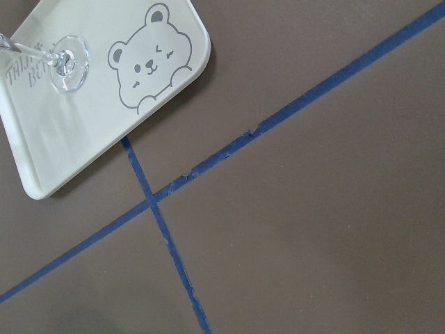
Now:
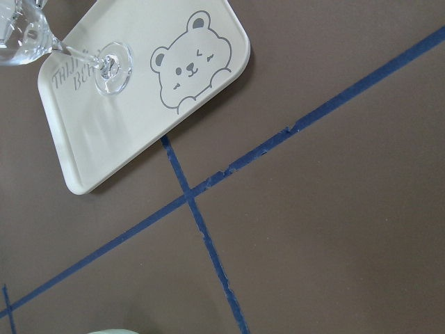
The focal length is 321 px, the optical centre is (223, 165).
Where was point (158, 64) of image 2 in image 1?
[116, 60]
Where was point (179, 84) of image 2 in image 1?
[138, 82]
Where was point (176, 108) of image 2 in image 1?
[136, 108]
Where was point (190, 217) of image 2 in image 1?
[153, 223]
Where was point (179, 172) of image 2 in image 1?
[140, 176]
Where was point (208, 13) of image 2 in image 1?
[166, 6]
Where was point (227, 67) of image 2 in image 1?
[187, 65]
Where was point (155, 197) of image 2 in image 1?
[117, 202]
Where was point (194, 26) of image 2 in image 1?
[152, 20]
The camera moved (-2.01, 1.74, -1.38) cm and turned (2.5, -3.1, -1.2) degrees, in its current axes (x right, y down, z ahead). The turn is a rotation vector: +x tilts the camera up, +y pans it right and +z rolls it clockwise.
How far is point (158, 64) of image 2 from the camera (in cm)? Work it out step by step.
In image 1: (116, 60)
Lens distortion: small
Without the rotation = (116, 60) rotated by (-2.5, 3.1, 1.2) degrees = (138, 75)
Parallax in x = 138 - 158 = -20 px
Pixels from centre = 138 - 223 = -85 px
Depth = (focal length * move right - pixels from centre * move ahead) / parallax = (321 * (-2.01) - (-85) * (-1.38)) / (-20) = (-645.21 - 117.3) / (-20) = -762.51 / (-20) = 38.1 cm
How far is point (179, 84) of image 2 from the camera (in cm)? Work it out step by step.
In image 1: (138, 82)
Lens distortion: small
Without the rotation = (138, 82) rotated by (-2.5, 3.1, 1.2) degrees = (159, 96)
Parallax in x = 159 - 179 = -20 px
Pixels from centre = 159 - 223 = -64 px
Depth = (focal length * move right - pixels from centre * move ahead) / parallax = (321 * (-2.01) - (-64) * (-1.38)) / (-20) = (-645.21 - 88.32) / (-20) = -733.53 / (-20) = 36.7 cm
